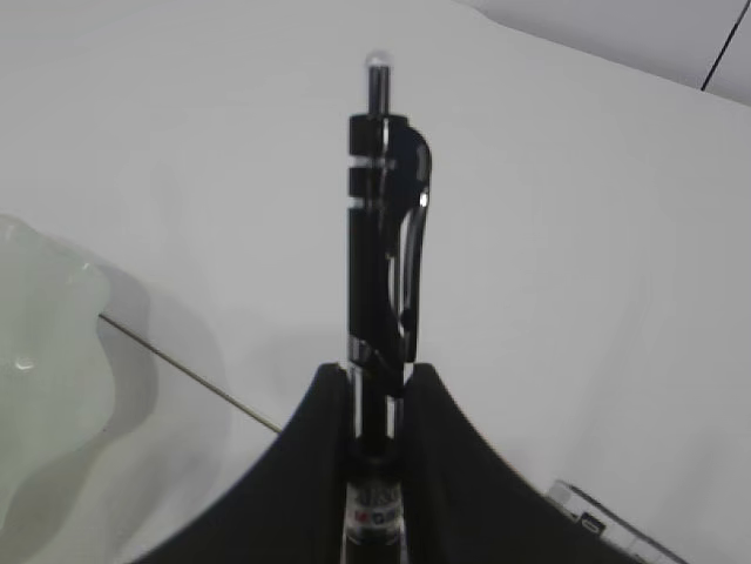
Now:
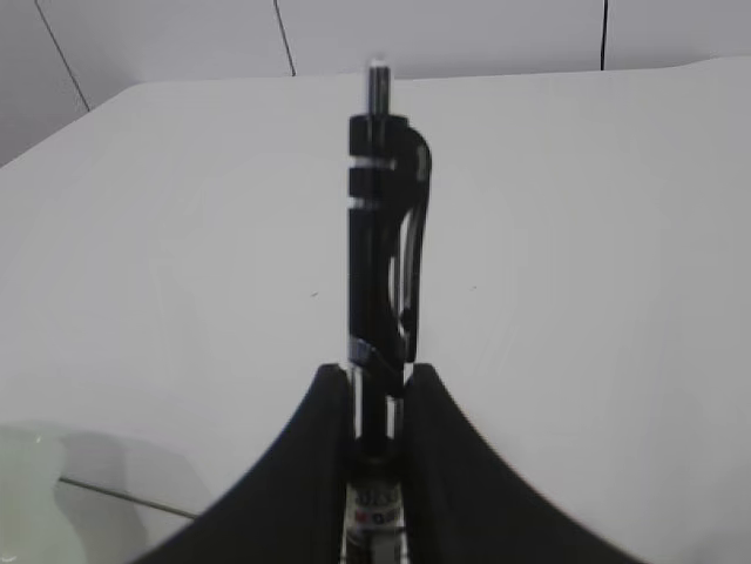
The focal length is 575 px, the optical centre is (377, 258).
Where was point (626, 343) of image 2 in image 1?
[643, 366]
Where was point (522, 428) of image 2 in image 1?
[526, 410]
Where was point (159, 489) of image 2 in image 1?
[178, 348]
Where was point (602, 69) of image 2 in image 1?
[702, 90]
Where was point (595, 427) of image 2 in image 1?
[593, 432]
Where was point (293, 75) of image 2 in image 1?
out of view
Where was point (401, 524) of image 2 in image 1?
moved
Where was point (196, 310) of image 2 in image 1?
[246, 191]
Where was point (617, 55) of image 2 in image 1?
[722, 81]
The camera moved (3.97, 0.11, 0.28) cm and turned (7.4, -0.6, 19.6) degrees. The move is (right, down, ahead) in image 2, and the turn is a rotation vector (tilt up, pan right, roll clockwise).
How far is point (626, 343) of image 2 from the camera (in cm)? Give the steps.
In image 1: (643, 366)
Lens distortion: small
With the camera's turn undone = (643, 366) rotated by (-7.4, 0.6, -19.6) degrees = (691, 344)
Parallax in x = 691 - 626 = 65 px
Pixels from centre = 691 - 377 = 314 px
Depth = (focal length * move right - pixels from centre * move ahead) / parallax = (575 * 3.97 - 314 * 0.28) / 65 = (2282.75 - 87.92) / 65 = 2194.83 / 65 = 33.8 cm
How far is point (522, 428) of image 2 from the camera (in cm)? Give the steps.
In image 1: (526, 410)
Lens distortion: small
With the camera's turn undone = (526, 410) rotated by (-7.4, 0.6, -19.6) degrees = (595, 428)
Parallax in x = 595 - 522 = 73 px
Pixels from centre = 595 - 377 = 218 px
Depth = (focal length * move right - pixels from centre * move ahead) / parallax = (575 * 3.97 - 218 * 0.28) / 73 = (2282.75 - 61.04) / 73 = 2221.71 / 73 = 30.4 cm
